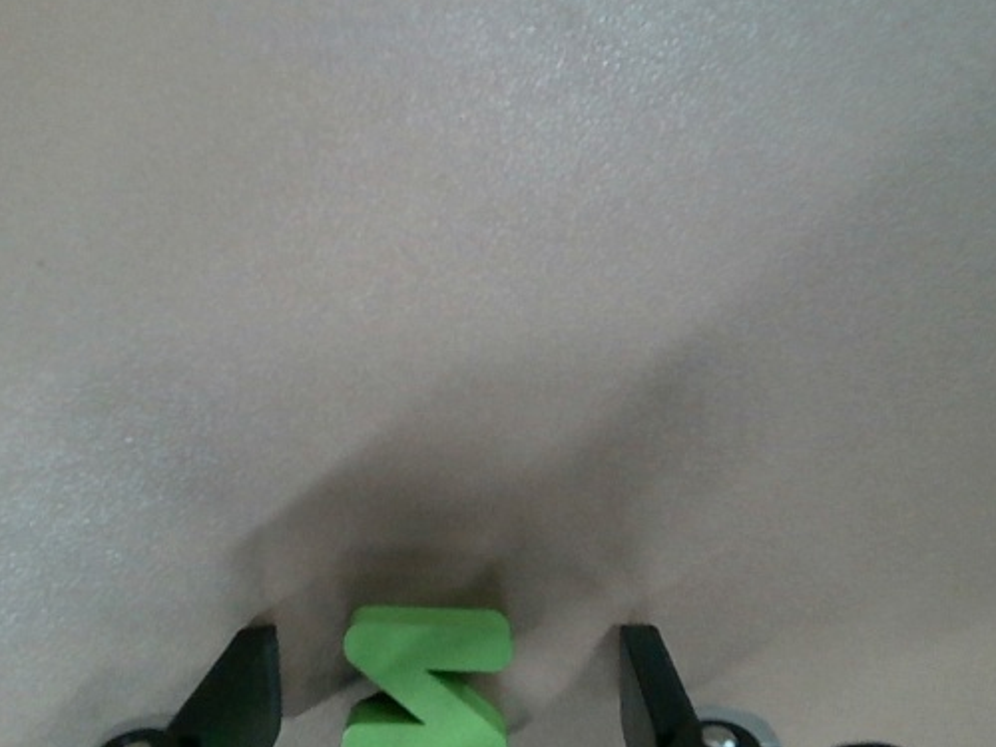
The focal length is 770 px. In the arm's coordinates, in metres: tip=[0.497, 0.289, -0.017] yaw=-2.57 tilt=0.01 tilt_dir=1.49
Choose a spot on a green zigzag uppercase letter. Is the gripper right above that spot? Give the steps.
Green zigzag uppercase letter: at (429, 690)
Going straight down, the gripper lands at: (447, 656)
Offset right in the picture: about -0.002 m
Offset up in the picture: about 0.004 m
Picture right, in the arm's axes = (cos(yaw), sin(yaw)) = (cos(-2.57), sin(-2.57)) = (-0.841, -0.541)
Picture up, in the arm's axes = (-sin(yaw), cos(yaw)) = (0.541, -0.841)
Move = offset right * picture right + offset up * picture up = -0.002 * (-0.841, -0.541) + 0.004 * (0.541, -0.841) = (0.004, -0.002) m
Target = tip + move = (0.497, 0.289) + (0.004, -0.002) = (0.501, 0.287) m
Length of the move = sqrt(0.004^2 + (-0.002)^2) = 0.004 m
Lined up (within 0.02 m)? 0.004 < 0.02, so yes
